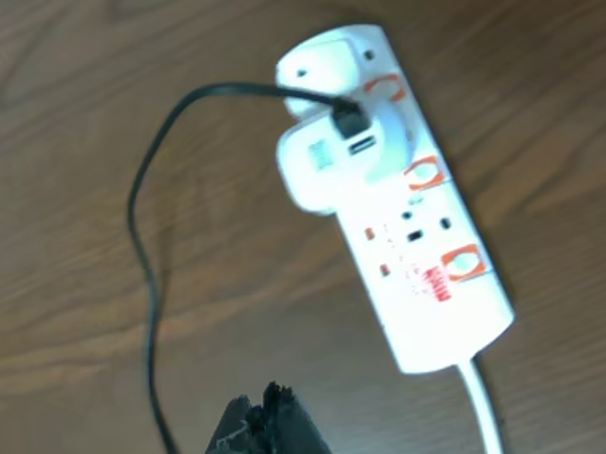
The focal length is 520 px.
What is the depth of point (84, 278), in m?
0.396
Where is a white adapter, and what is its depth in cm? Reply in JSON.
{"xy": [371, 175], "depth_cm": 26.7}
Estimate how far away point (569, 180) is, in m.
0.283
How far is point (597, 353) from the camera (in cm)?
27.3
